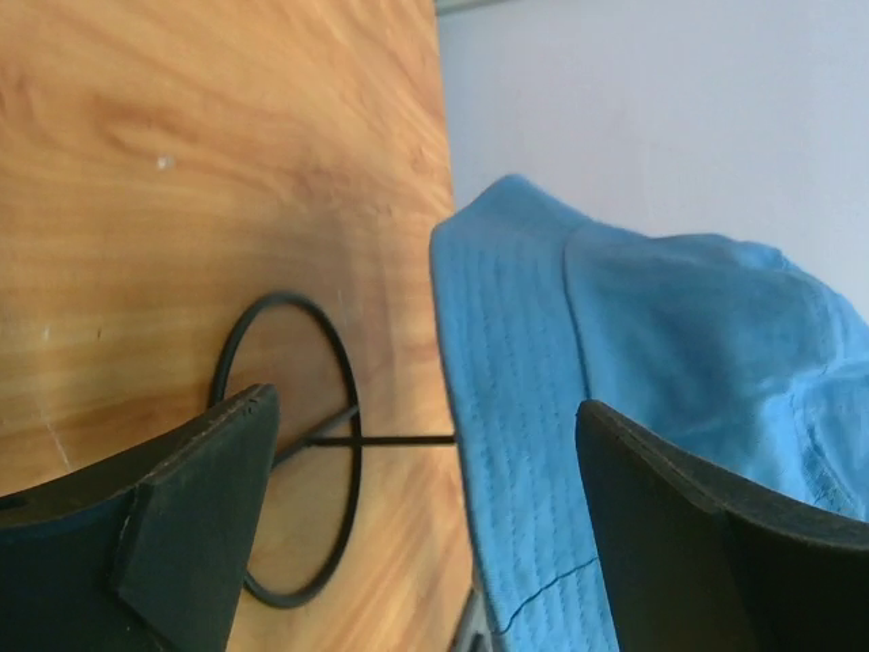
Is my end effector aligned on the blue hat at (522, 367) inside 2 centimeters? No
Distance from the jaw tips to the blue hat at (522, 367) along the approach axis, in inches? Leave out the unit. 1.1
